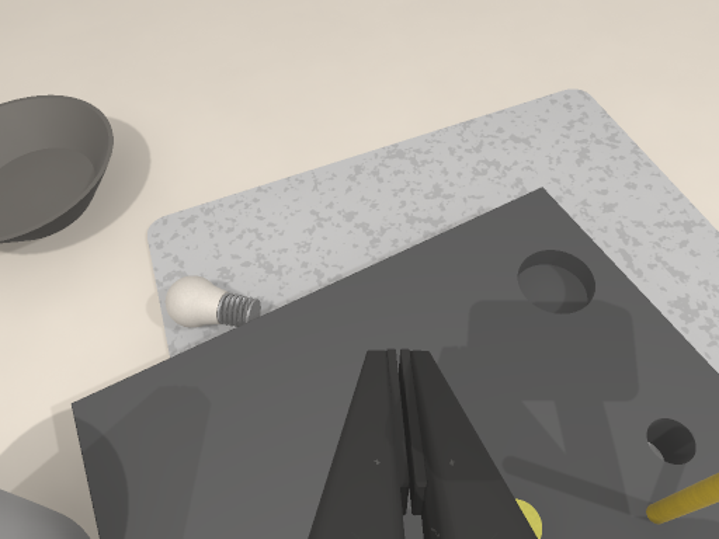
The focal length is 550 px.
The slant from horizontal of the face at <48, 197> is 0°.
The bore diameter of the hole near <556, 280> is 1.2 inches.
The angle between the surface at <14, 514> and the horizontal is 89°.
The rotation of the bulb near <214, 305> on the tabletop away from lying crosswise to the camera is 14°.
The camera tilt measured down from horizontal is 57°.
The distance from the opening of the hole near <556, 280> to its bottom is 0.4 inches.
